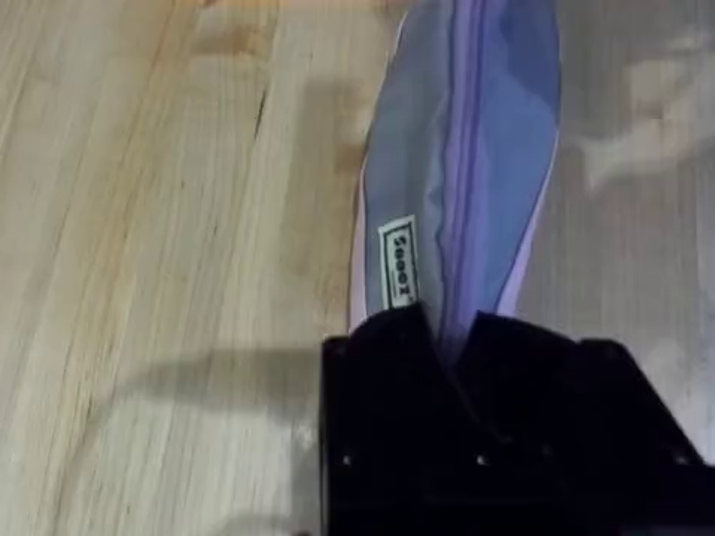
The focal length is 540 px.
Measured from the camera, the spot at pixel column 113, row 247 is 27.0 cm away.
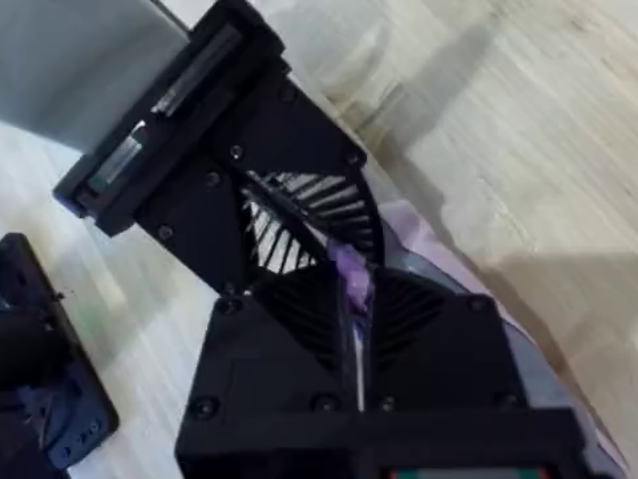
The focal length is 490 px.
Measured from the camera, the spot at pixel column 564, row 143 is 28.4 cm away.
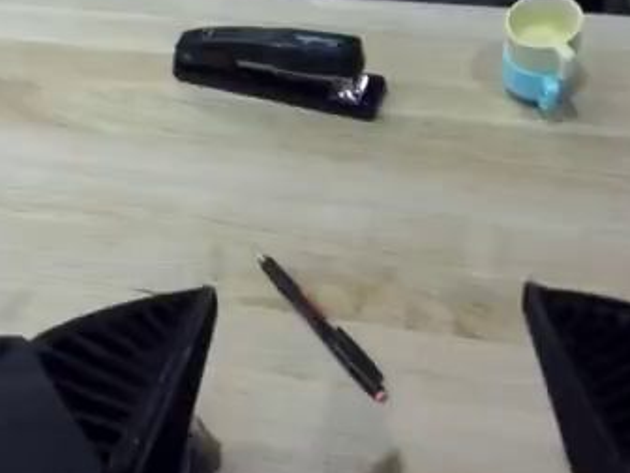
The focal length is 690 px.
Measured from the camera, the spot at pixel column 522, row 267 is 47.2 cm away.
